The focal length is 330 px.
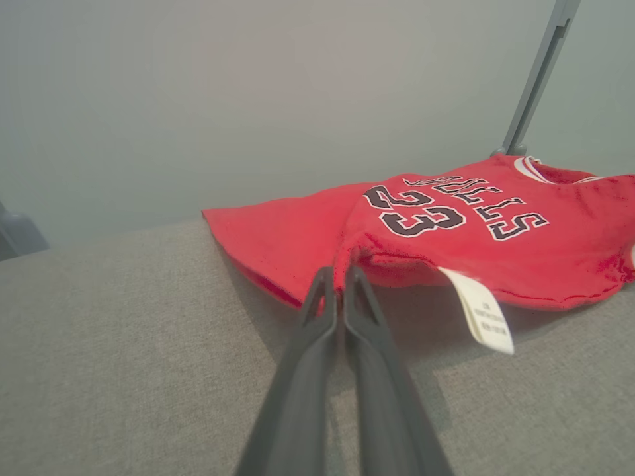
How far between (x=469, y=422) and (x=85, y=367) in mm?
215

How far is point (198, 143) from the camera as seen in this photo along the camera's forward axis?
506 mm

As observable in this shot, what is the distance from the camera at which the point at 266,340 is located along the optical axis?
20.6cm

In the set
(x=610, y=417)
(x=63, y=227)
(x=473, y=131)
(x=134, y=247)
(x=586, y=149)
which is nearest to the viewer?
(x=610, y=417)

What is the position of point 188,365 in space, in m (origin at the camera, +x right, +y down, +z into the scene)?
(-0.074, 0.073, 0.195)

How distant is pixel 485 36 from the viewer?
54.2cm

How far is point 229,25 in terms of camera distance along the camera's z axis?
1.375ft

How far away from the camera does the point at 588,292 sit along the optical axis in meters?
0.216

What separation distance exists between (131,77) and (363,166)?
0.392m

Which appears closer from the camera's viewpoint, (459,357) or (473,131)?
(459,357)

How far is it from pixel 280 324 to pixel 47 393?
0.425 feet

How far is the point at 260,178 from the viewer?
579mm

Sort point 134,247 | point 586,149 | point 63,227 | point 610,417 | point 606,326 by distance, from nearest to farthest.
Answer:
point 610,417 → point 606,326 → point 134,247 → point 63,227 → point 586,149

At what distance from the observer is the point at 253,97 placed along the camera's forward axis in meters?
0.489

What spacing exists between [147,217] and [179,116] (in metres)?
0.182

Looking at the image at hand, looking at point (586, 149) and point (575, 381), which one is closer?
point (575, 381)

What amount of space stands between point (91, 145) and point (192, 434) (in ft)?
1.453

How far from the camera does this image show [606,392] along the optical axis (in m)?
0.169

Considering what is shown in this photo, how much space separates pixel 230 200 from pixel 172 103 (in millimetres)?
181

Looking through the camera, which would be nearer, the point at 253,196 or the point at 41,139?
the point at 41,139

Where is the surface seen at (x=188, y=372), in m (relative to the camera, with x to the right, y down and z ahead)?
(-0.072, 0.076, 0.191)

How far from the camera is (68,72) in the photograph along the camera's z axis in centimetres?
39.6

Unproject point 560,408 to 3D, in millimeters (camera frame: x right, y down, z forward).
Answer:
(130, 92, 164)
